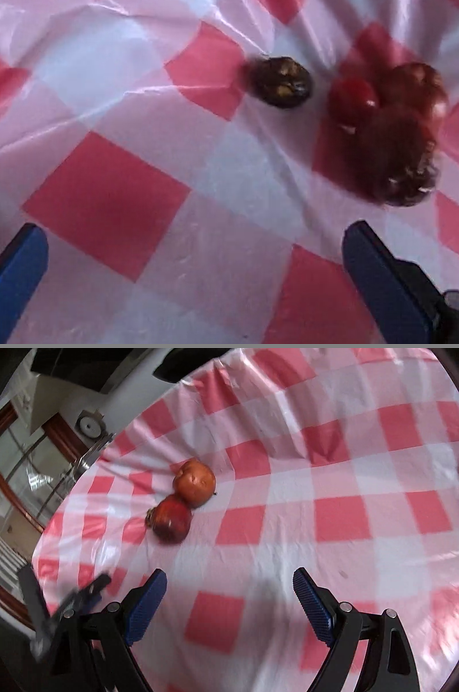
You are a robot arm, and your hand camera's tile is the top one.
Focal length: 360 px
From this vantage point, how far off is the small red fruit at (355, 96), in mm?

235 mm.

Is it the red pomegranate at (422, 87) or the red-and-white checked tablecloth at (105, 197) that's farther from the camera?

The red pomegranate.

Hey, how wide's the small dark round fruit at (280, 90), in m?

0.044 m.

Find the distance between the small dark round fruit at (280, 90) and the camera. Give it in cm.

22.8 cm.

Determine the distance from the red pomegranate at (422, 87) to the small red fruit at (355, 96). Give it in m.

0.054 m.

